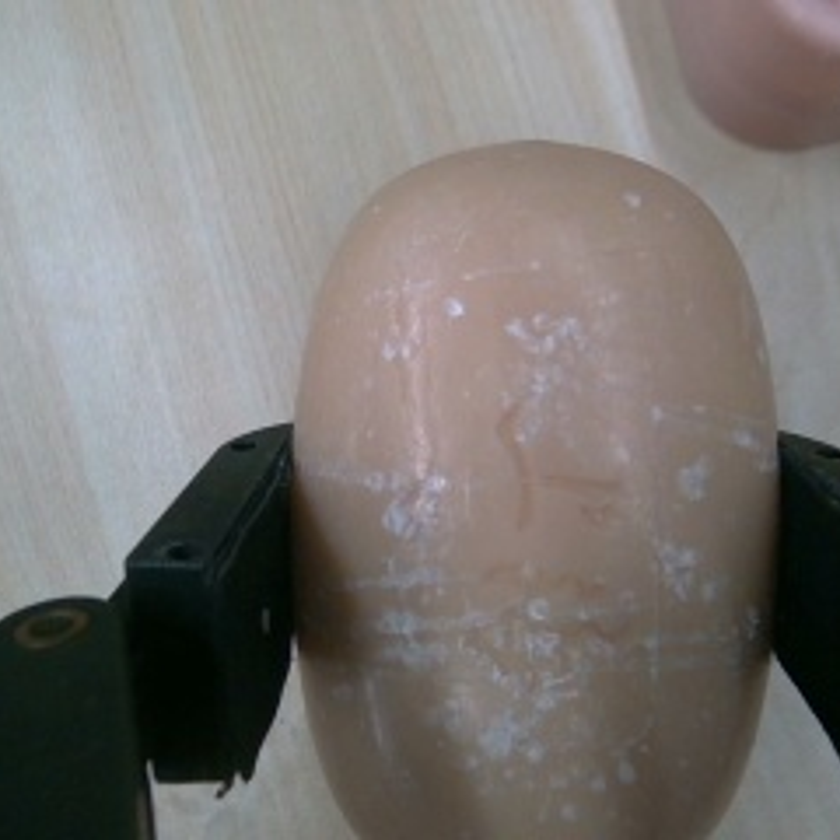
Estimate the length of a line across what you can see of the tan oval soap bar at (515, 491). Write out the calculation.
Actual size ≈ 5.1 cm
Edges: (295, 491), (775, 491)
Size in the image = 775 − 295 = 480 px
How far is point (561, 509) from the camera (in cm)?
7.1
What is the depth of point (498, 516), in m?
0.072
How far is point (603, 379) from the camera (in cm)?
7.3
